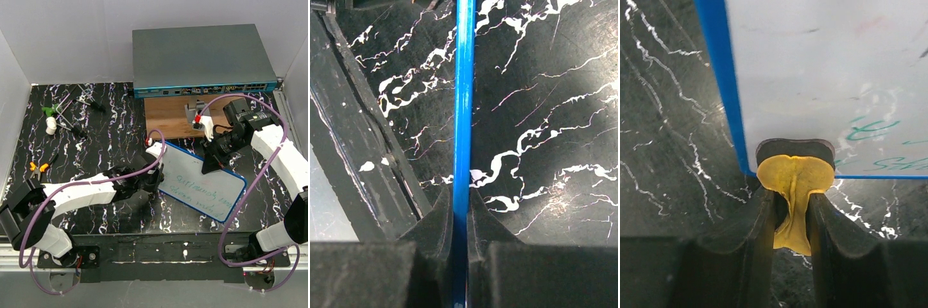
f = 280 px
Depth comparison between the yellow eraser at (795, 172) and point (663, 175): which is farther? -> Point (663, 175).
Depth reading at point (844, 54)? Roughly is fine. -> 3 inches.
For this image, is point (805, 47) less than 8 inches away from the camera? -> Yes.
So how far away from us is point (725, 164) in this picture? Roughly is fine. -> 8 inches.
